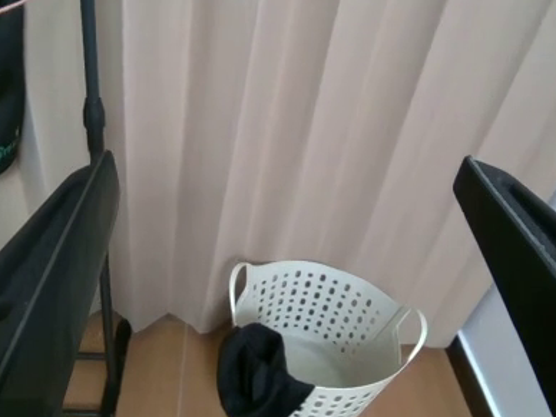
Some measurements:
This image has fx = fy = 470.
In the real scene, the surface at 133,187 and the surface at 146,136 are separated by 12.4 cm, point to point.
Going straight from the surface at 166,357 to the surface at 162,139 covers 67.4 cm.
Of the surface at 162,139 and the surface at 92,135, the one nearer the lens is the surface at 92,135.
Seen from the camera, the surface at 146,136 lies at a depth of 99.1 cm.
The surface at 328,274 is at a depth of 132.0 cm.
The surface at 166,357 sits 135.7 cm from the camera.
